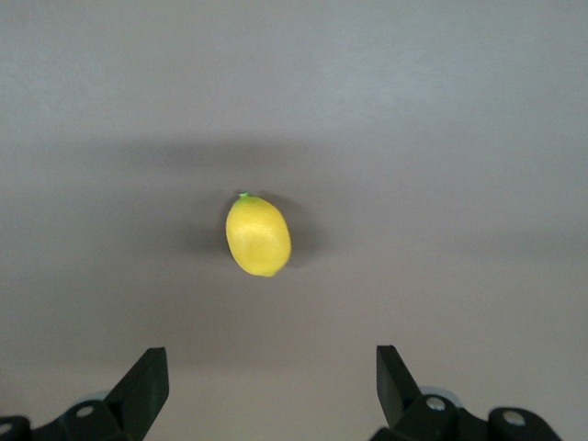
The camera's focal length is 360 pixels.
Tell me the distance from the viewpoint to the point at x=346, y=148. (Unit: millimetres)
382 mm

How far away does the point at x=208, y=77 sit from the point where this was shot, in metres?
0.364 m

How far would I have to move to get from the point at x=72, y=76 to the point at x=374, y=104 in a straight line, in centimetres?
31.7 cm

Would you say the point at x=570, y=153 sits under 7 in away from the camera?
no

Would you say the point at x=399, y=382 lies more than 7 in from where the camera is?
no

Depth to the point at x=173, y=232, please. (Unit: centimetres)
41.8 cm

